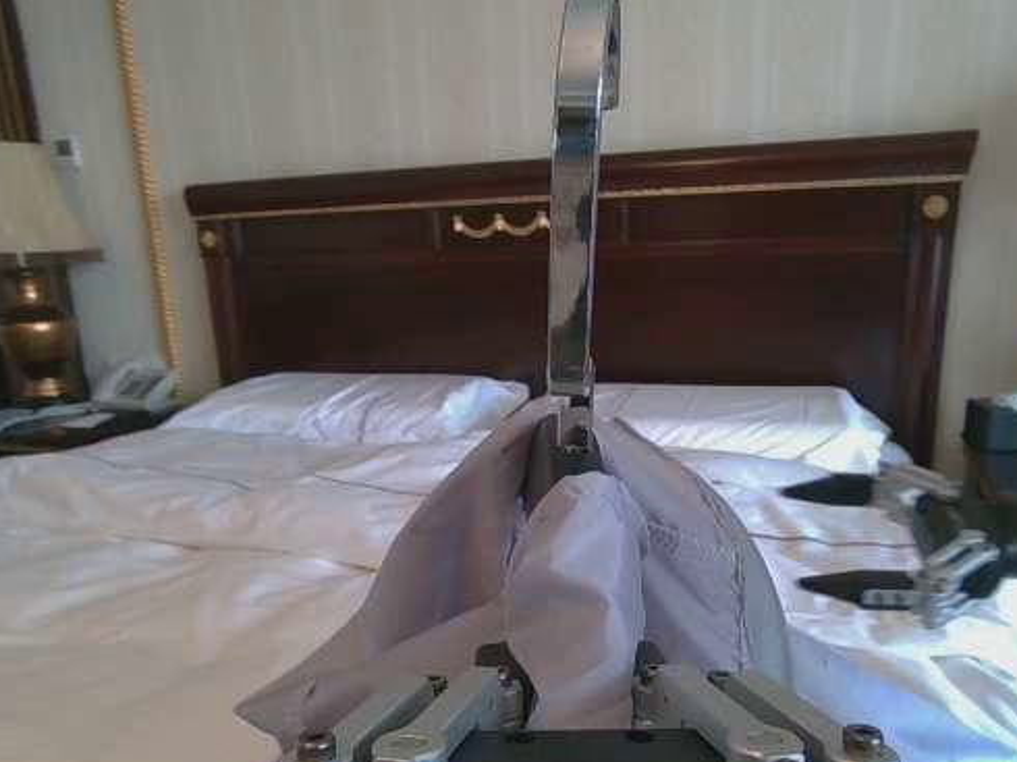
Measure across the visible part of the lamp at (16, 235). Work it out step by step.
Actual span ≈ 61.6 cm
Edges: (3, 360), (26, 143)
Span in the image = √((26 − 3)² + (360 − 143)²) = 218 px
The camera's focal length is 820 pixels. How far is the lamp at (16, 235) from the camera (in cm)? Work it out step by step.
Depth = focal length × actual span / span in the image = 820 × 61.6 / 218 = 231.7 cm
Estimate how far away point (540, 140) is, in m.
1.980
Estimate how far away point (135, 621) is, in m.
1.003
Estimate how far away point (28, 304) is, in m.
2.341
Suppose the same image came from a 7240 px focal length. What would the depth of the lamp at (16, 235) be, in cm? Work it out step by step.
Depth = focal length × actual span / span in the image = 7240 × 61.6 / 218 = 2045.8 cm
